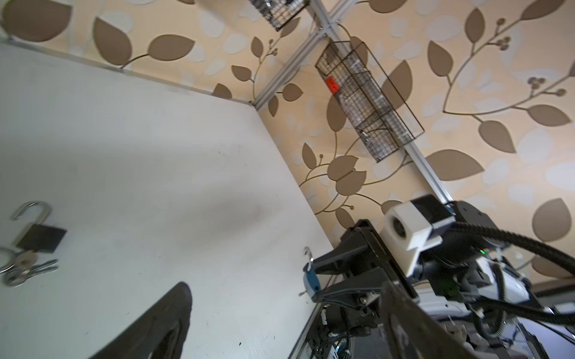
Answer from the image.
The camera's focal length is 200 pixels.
Prompt: Please estimate how far the blue padlock at (x=311, y=277) lies ahead of the gripper tips along its pointing axis.
Response: 3.3 inches

Prompt: Is the blue padlock at (x=311, y=277) to your left, gripper-wise?
Response: no

